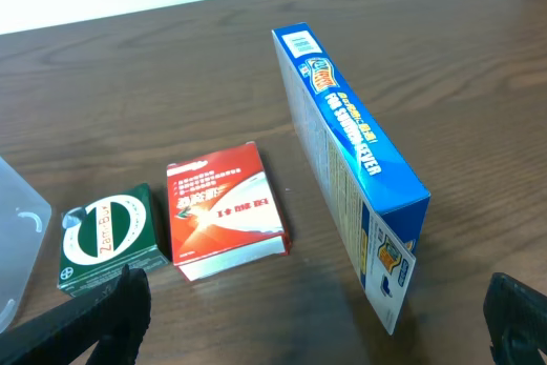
Input: Pulling the blue box at [376, 195] toward the side edge of the photo it's farthest from: right or left?
Output: Left.
Input: On which side should I place a label so it stays clear of the green box at [112, 239], right or left?
Output: Right.
